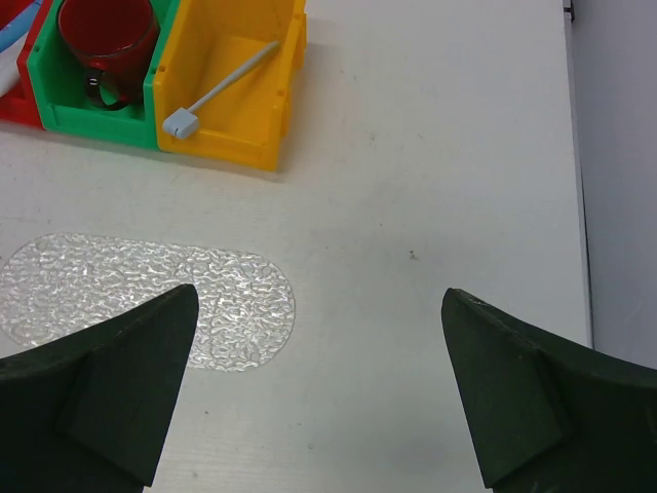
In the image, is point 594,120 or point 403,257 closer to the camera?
point 403,257

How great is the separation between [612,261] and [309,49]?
416mm

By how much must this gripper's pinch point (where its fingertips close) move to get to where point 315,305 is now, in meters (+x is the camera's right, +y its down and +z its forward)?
(-0.008, 0.041, 0.254)

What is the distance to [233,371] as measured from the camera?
385 millimetres

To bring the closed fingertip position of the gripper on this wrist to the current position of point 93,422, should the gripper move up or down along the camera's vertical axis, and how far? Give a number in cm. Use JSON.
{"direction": "down", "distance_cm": 1.8}

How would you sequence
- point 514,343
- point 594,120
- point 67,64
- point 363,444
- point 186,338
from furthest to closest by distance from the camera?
1. point 594,120
2. point 67,64
3. point 363,444
4. point 186,338
5. point 514,343

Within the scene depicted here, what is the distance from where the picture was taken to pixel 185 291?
5.41 inches

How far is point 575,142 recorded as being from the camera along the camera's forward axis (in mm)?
463

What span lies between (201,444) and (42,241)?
0.848ft

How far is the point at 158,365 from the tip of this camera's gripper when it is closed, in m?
0.059

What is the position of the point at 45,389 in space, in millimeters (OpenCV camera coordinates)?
(-48, 25, 68)

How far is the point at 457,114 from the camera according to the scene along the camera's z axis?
1.522 feet

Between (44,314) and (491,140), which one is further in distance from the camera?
(491,140)

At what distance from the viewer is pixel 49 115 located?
398 mm

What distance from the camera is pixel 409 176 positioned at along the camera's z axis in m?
0.443

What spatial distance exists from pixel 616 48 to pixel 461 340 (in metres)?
0.502

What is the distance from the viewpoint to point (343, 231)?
424 mm

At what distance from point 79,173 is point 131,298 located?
0.497 feet

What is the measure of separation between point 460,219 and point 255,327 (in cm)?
24.2

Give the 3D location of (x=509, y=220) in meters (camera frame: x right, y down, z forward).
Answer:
(0.197, -0.027, 0.434)

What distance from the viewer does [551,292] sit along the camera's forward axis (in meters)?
0.416

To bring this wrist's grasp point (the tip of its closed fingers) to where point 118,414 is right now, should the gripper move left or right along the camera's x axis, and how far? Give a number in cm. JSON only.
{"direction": "left", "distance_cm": 4.5}

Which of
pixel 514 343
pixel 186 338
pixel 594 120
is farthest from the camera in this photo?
pixel 594 120

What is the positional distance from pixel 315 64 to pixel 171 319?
0.424 metres

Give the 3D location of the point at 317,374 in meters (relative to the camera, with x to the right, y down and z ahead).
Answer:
(-0.009, 0.124, 0.387)

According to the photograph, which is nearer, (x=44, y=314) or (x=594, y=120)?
(x=44, y=314)

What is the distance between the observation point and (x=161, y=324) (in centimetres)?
11.6
